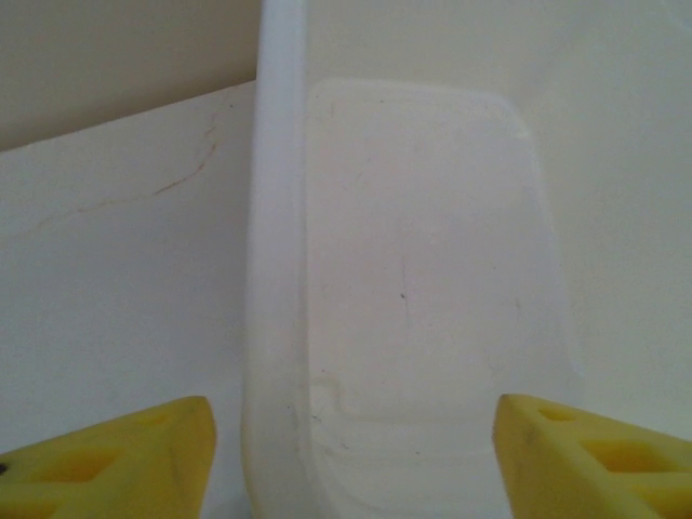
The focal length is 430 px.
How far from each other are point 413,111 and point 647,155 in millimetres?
168

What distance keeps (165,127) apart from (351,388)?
225 mm

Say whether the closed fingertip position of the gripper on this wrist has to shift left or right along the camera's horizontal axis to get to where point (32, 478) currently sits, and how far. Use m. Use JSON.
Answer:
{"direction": "left", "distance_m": 0.047}

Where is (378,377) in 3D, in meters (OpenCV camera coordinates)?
(0.020, 0.073, 0.262)

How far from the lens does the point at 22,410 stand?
229 mm

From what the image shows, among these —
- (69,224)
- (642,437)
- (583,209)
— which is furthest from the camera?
(583,209)

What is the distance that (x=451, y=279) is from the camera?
0.954 ft

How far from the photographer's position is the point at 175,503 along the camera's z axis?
7.6cm

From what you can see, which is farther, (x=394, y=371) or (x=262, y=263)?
(x=394, y=371)

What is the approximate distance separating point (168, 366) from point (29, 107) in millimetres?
191

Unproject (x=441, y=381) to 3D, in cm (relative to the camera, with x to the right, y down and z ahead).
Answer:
(5.9, 7.7, 26.6)

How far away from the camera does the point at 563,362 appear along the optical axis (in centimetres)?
29.0

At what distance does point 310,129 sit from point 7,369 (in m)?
0.245

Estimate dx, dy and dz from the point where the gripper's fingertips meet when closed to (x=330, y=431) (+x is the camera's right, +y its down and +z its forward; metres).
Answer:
(-0.011, 0.068, 0.157)

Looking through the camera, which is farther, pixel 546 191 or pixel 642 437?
pixel 546 191

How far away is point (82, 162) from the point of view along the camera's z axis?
28.5 centimetres

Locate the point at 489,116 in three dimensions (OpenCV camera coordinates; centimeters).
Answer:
(12.1, -12.1, 35.8)

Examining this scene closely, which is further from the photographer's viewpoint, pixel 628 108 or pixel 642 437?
pixel 628 108

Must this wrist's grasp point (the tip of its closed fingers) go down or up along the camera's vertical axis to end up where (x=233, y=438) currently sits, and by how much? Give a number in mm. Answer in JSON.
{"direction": "down", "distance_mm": 68}

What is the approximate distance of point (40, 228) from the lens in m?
0.265

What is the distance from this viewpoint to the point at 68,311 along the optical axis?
25.1 cm

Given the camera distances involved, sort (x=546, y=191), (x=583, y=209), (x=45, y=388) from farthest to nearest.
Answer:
(x=546, y=191), (x=583, y=209), (x=45, y=388)

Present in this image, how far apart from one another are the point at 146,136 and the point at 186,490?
0.914 feet

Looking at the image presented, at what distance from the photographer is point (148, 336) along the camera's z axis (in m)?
0.253

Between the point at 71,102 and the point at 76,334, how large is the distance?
0.157 meters

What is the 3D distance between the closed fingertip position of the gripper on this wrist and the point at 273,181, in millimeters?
64

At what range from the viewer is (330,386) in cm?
25.9
